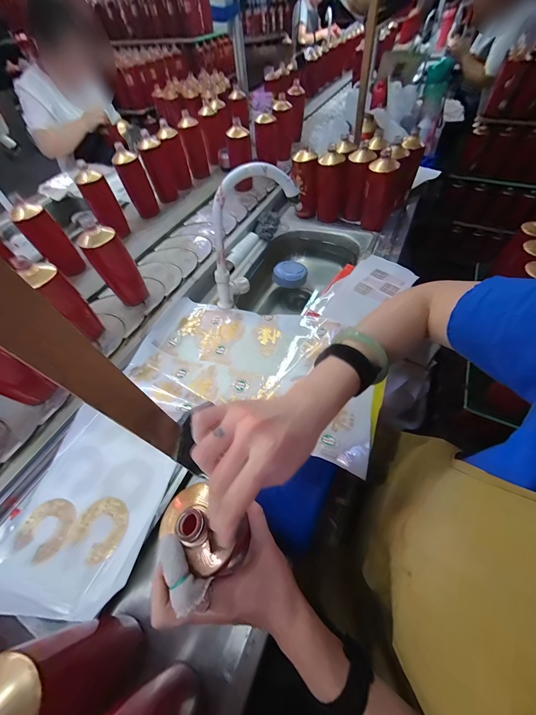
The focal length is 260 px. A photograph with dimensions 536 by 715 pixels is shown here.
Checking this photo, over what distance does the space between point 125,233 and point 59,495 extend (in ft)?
2.617

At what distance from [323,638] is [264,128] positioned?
133.6 centimetres

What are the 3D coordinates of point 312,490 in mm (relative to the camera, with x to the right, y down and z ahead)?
(64, 190, 371)

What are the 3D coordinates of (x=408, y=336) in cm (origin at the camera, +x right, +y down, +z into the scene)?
(16.7, -2.5, 30.8)

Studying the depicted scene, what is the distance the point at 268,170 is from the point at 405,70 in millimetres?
1232

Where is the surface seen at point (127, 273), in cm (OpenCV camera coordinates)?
(-33.2, -19.8, 61.6)

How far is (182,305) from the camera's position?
666mm

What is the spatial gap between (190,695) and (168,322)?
1.965 feet

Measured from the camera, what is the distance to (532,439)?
0.194m

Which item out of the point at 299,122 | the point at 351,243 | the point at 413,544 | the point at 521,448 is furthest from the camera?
the point at 299,122

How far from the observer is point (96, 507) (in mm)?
424

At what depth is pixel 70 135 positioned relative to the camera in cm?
122.4

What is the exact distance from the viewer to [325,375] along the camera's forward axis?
270mm

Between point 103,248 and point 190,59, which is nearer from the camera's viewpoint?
point 103,248

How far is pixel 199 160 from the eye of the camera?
3.642 ft

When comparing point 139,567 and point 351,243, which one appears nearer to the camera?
point 139,567

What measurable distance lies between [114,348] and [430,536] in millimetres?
646

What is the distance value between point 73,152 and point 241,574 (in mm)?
1845

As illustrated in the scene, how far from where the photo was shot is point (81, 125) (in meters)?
1.213

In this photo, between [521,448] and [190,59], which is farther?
[190,59]

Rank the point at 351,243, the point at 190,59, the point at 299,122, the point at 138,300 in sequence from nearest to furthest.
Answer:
the point at 138,300 < the point at 351,243 < the point at 299,122 < the point at 190,59

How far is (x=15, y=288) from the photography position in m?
0.165

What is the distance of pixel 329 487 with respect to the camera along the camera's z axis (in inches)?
15.03
